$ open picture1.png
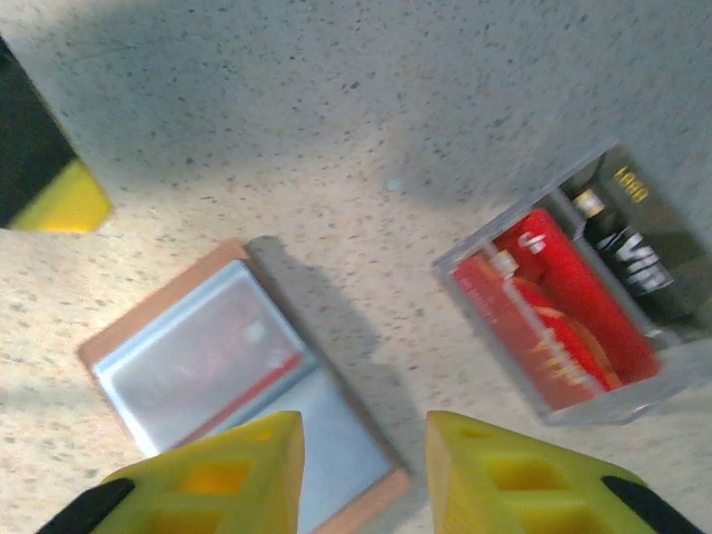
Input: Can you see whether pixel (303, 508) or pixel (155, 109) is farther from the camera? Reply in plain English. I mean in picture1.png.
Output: Pixel (155, 109) is deeper.
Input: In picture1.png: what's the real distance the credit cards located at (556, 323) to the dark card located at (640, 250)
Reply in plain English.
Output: Close to 46 millimetres.
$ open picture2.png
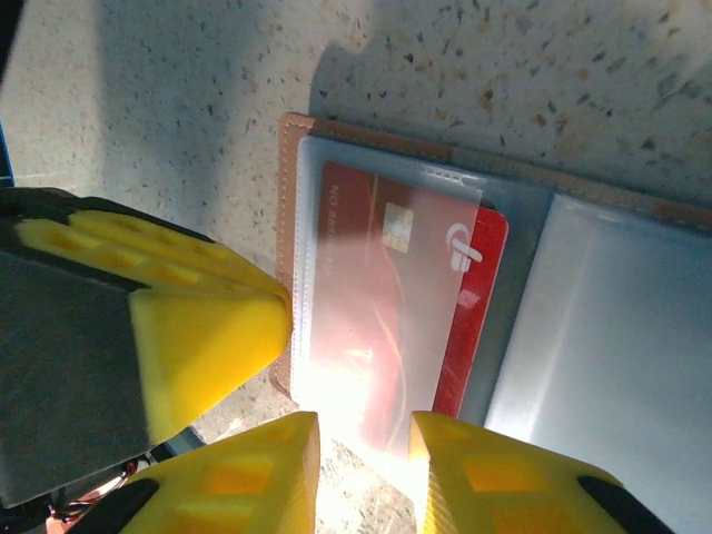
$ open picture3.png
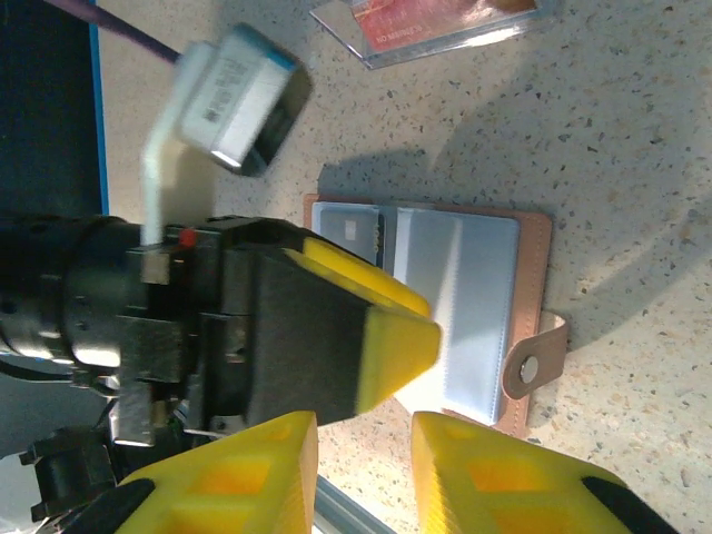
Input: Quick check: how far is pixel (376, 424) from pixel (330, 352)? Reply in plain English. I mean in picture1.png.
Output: My estimate is 44 millimetres.
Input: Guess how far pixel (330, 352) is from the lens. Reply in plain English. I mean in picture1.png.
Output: 233 millimetres, roughly.
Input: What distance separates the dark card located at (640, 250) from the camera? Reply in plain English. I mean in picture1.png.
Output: Close to 182 millimetres.
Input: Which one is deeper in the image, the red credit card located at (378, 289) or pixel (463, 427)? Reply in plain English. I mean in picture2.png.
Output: Probably the red credit card located at (378, 289).
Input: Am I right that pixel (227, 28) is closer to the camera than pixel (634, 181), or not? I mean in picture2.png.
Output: No.
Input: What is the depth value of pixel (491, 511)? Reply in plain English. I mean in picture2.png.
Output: About 56 millimetres.
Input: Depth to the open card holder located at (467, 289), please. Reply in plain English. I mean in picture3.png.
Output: 199 millimetres, roughly.
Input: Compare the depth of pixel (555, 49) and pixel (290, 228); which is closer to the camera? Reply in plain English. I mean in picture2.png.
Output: Pixel (555, 49), it seems.
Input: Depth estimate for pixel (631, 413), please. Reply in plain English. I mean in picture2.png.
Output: 79 millimetres or so.
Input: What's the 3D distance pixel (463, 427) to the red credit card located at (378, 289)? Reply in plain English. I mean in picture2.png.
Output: It comes to 44 millimetres.
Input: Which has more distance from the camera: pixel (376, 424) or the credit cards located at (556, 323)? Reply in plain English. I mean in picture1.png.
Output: It's pixel (376, 424).
